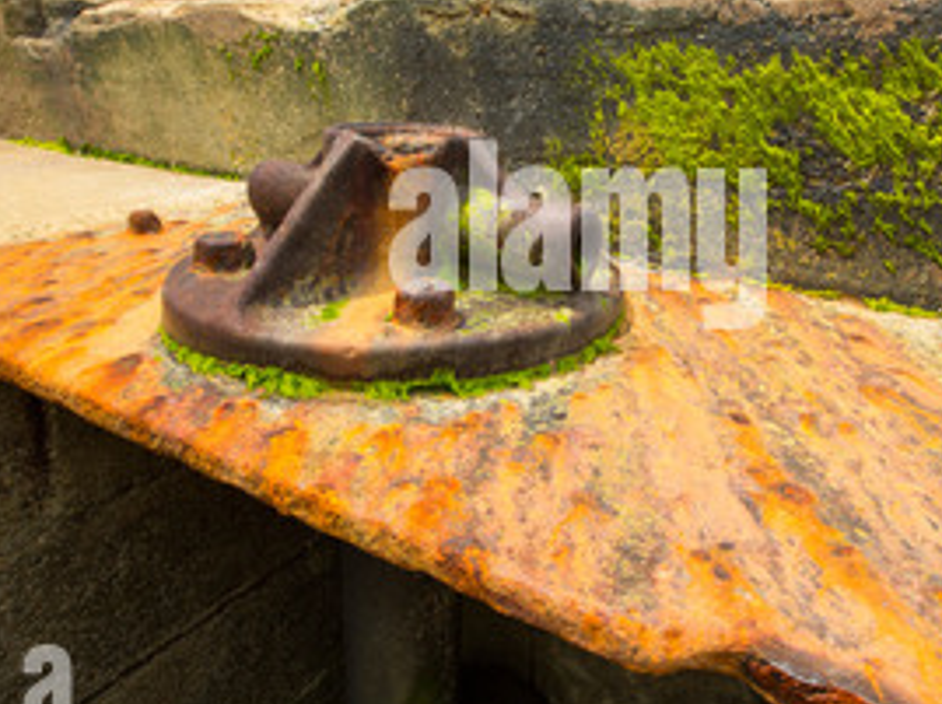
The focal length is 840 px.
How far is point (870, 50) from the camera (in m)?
0.97
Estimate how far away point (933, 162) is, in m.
0.96
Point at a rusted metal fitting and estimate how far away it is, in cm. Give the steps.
Pixel: (355, 278)
Opposite edges: (173, 271), (618, 292)
Span in pixels = sqrt((618 - 173)^2 + (292 - 271)^2) = 445 px
Real span ≈ 39.0 cm
Distance = focal length * real span / span in pixels = 840 * 39.0 / 445 = 73.6 cm
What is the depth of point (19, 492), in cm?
88.7
